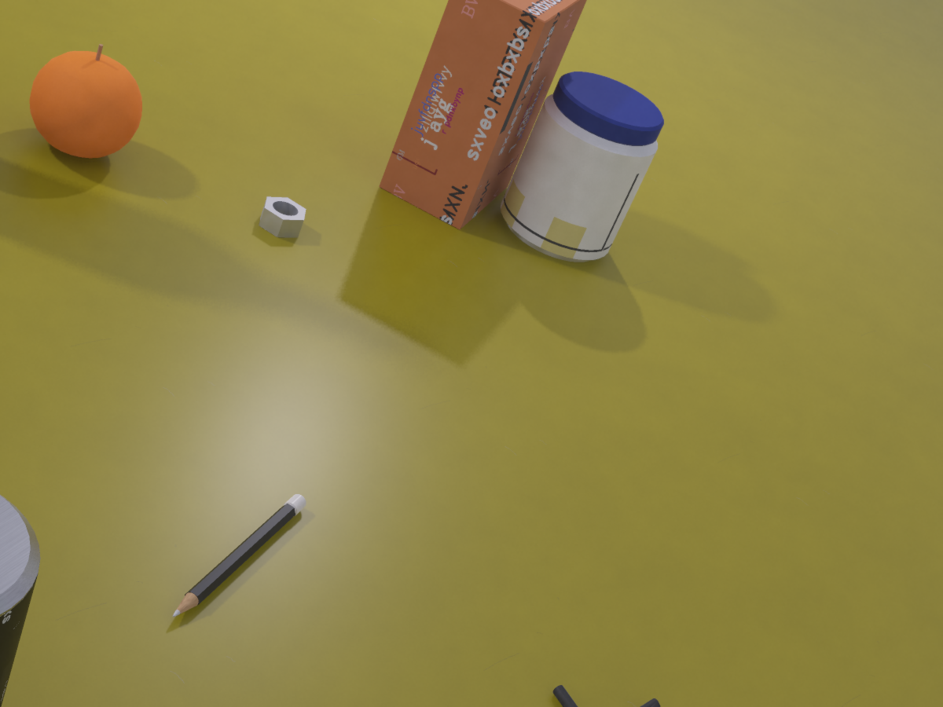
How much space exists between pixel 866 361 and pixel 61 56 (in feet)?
1.960

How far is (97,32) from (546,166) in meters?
0.344

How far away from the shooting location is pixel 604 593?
76.2cm

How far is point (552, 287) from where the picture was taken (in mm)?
1011

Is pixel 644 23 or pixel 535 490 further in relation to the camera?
pixel 644 23

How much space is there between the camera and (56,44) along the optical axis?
1.041 meters

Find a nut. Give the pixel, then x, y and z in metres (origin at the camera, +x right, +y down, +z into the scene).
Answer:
[282,217], at (-0.118, -0.085, 0.929)

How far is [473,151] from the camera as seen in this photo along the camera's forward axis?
1001 millimetres

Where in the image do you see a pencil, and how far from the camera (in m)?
(241,554), 0.679 m

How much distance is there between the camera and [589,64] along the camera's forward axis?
1393 millimetres

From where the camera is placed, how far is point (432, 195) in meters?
1.026

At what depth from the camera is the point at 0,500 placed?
1.658 ft

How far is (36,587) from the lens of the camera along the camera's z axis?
0.629 meters

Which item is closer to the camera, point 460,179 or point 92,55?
point 92,55

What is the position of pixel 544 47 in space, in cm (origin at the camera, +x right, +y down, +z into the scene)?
(4.8, -20.2, 98.4)

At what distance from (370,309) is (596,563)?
0.735ft

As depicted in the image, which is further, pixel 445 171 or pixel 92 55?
pixel 445 171

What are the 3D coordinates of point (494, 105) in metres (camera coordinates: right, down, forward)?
(0.015, -0.163, 0.983)

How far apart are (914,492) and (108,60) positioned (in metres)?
0.574
